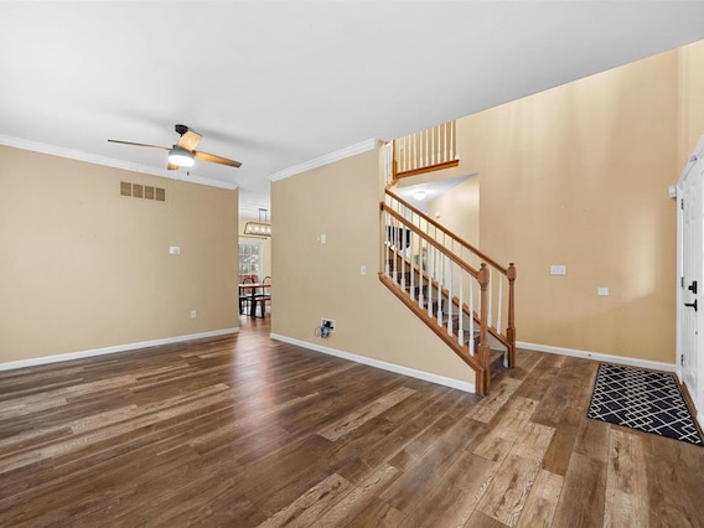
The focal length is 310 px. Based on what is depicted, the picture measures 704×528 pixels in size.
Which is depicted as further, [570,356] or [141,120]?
[570,356]

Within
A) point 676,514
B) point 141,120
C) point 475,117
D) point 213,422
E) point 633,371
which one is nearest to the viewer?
point 676,514

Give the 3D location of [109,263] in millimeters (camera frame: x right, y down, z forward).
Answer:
(-3493, -11, 4260)

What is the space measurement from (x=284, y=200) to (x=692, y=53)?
525cm

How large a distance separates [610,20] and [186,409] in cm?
414

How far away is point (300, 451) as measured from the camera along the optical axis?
208 cm

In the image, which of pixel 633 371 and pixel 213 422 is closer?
pixel 213 422

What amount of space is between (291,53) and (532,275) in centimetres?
427

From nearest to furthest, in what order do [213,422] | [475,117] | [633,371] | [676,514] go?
1. [676,514]
2. [213,422]
3. [633,371]
4. [475,117]

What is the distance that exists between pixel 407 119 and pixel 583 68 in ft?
4.83

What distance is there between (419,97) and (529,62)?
862 mm

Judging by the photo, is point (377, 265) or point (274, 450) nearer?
point (274, 450)

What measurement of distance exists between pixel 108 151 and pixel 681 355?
7.29 meters

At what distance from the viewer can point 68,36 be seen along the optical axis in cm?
194

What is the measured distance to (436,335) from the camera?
337cm

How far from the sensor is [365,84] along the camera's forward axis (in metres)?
2.65

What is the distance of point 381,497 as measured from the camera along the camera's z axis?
1694 mm

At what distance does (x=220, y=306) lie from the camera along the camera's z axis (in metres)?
5.48

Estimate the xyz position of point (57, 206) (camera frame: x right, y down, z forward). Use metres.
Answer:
(-3.86, -0.76, 3.84)

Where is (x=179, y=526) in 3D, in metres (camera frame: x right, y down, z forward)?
(-0.84, 1.27, 1.46)

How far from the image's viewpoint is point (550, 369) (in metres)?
3.80

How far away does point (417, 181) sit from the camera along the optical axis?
5738 mm

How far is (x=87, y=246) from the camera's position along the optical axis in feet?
13.3
